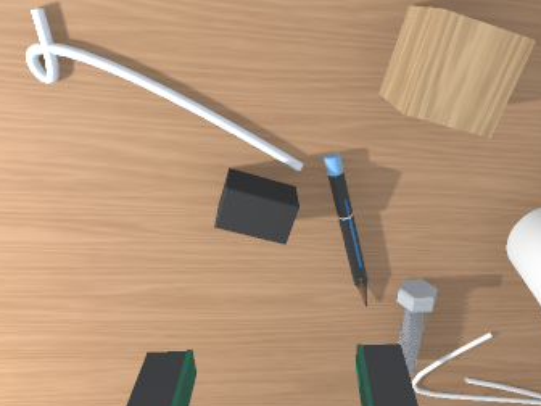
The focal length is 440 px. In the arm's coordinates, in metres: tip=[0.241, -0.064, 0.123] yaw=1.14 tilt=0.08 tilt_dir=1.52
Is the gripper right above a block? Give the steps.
Block: at (256, 207)
Spot straight below the gripper: (269, 219)
Gap right in the picture ≈ -0.006 m
Gap up in the picture ≈ 0.008 m
Picture right, in the arm's axes = (cos(yaw), sin(yaw)) = (cos(1.14), sin(1.14)) = (0.418, 0.909)
Picture up, in the arm's axes = (-sin(yaw), cos(yaw)) = (-0.909, 0.418)
Move = gap right * picture right + gap up * picture up = -0.006 * (0.418, 0.909) + 0.008 * (-0.909, 0.418) = (-0.010, -0.002) m
Target = tip + move = (0.241, -0.064) + (-0.010, -0.002) = (0.231, -0.066) m
Distance to move = sqrt((-0.010)^2 + (-0.002)^2) = 0.010 m
Lined up (within 0.02 m)? 0.010 < 0.02, so yes
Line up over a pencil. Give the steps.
Pencil: at (346, 223)
Spot straight below the gripper: (269, 219)
Gap right in the picture ≈ 0.050 m
Gap up in the picture ≈ -0.018 m
Picture right, in the arm's axes = (cos(yaw), sin(yaw)) = (cos(1.14), sin(1.14)) = (0.418, 0.909)
Picture up, in the arm's axes = (-sin(yaw), cos(yaw)) = (-0.909, 0.418)
Move = gap right * picture right + gap up * picture up = 0.050 * (0.418, 0.909) + (-0.018) * (-0.909, 0.418) = (0.037, 0.038) m
Target = tip + move = (0.241, -0.064) + (0.037, 0.038) = (0.278, -0.026) m
Distance to move = sqrt(0.037^2 + 0.038^2) = 0.053 m
Already lined up (within 0.02 m)? 0.053 >= 0.02, so no
